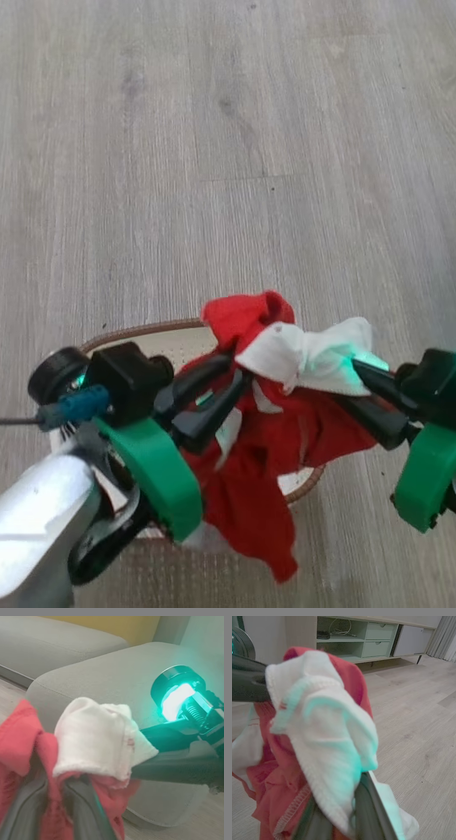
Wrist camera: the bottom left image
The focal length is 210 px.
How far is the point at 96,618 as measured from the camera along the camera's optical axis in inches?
60.45

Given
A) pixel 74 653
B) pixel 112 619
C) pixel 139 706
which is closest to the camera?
pixel 139 706

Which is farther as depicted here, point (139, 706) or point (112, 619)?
point (112, 619)

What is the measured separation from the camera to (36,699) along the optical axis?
630 millimetres

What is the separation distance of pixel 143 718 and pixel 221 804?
23.19 inches

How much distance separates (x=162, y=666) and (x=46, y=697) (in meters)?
0.490

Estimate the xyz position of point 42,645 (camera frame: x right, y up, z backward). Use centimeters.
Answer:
(-37.4, 45.0, -109.2)

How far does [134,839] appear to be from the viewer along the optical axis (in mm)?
666

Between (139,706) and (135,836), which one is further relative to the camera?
(135,836)

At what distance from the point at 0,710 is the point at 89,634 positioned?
2.240 ft

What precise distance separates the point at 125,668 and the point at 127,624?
0.852 meters

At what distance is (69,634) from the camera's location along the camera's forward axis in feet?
3.899

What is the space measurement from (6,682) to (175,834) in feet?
4.275

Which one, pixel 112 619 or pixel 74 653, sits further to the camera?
pixel 112 619

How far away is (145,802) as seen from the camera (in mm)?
572

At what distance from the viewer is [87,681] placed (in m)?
0.634

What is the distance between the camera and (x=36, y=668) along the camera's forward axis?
44.94 inches

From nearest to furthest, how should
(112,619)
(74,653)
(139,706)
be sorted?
(139,706) → (74,653) → (112,619)

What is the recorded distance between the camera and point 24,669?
3.919 feet

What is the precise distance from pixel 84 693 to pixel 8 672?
96.8cm

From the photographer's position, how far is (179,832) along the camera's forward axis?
0.740m

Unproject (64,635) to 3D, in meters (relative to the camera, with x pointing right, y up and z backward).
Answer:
(-0.260, 0.511, -1.135)

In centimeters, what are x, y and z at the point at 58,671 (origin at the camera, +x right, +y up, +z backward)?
(-17.2, 18.3, -66.8)
